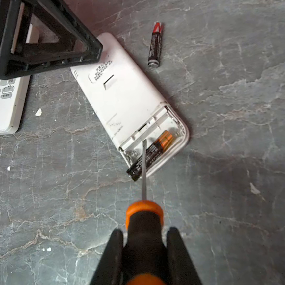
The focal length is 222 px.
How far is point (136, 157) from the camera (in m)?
0.17
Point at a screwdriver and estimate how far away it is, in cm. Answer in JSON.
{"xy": [143, 209], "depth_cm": 9.3}
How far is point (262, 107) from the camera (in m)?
0.16
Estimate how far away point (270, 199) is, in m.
0.14
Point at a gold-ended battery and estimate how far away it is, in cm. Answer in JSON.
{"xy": [158, 145], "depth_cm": 16.6}
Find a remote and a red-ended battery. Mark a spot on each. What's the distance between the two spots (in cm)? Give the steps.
Remote: at (122, 94), depth ≈ 19.0 cm
Red-ended battery: at (155, 46), depth ≈ 20.3 cm
Offset in the image plane ≈ 5.1 cm
Depth offset = 20.3 − 19.0 = 1.3 cm
Distance = √(offset in the image plane² + depth offset²) = √(5.1² + 1.3²) = 5.3 cm
